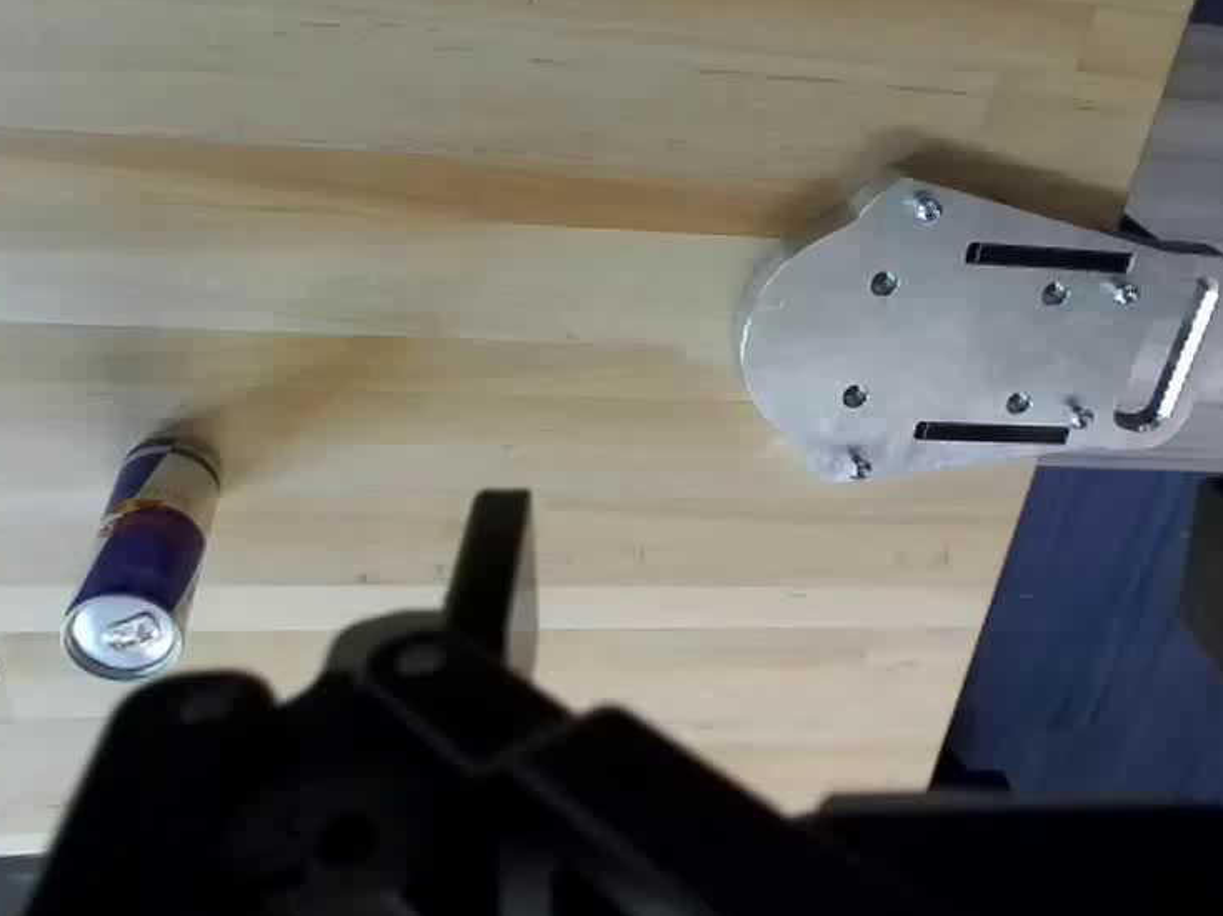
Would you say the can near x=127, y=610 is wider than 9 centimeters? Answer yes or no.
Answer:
No
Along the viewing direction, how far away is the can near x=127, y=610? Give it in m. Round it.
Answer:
0.55
